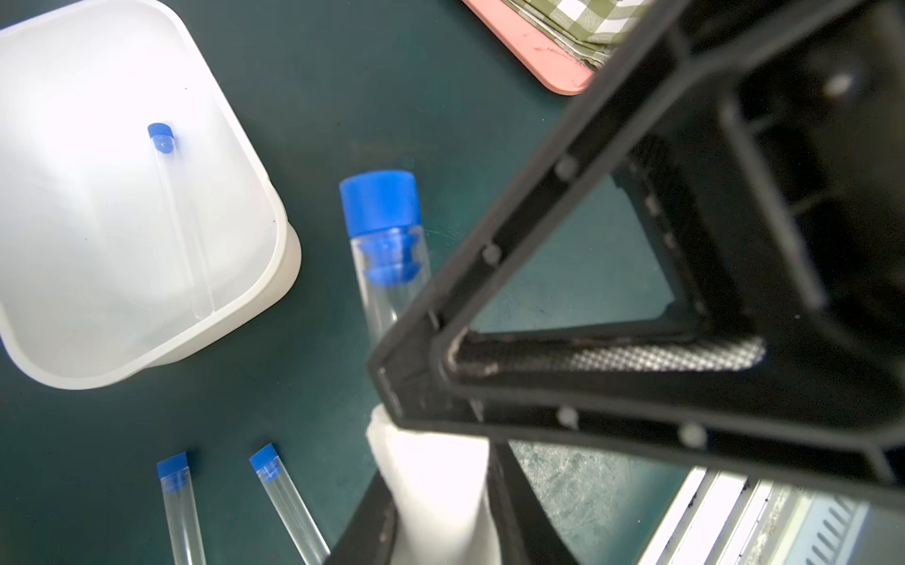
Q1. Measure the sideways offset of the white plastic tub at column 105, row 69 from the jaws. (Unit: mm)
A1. For the white plastic tub at column 105, row 69: 277 mm left.

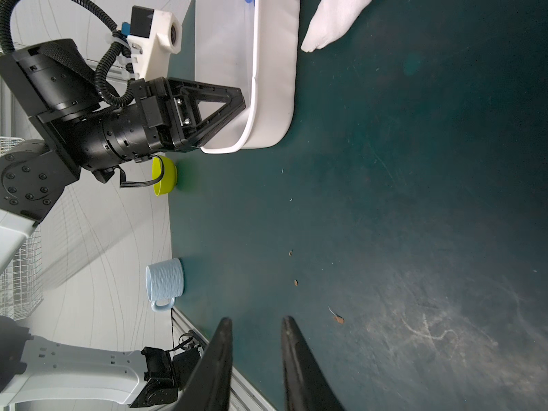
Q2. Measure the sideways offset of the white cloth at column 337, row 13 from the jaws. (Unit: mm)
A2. For the white cloth at column 337, row 13: 73 mm right.

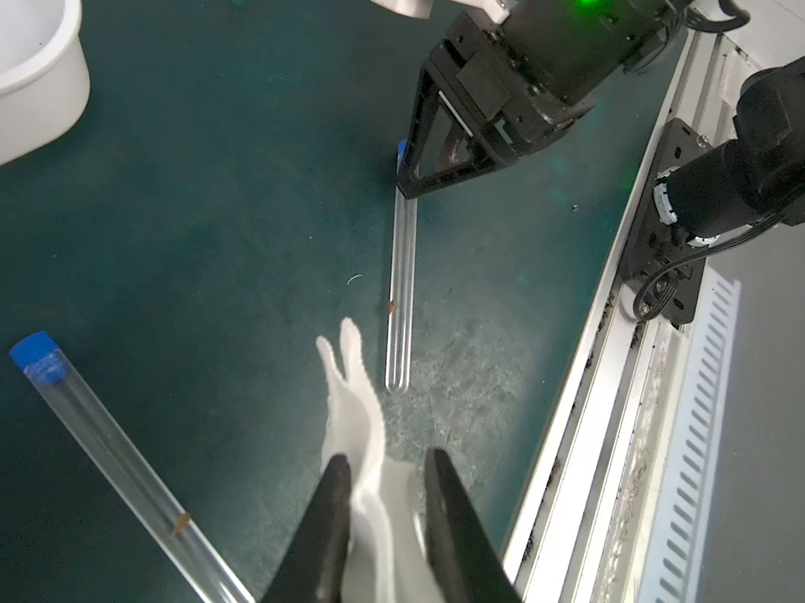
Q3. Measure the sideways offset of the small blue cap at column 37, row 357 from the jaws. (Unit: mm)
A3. For the small blue cap at column 37, row 357: 160 mm left.

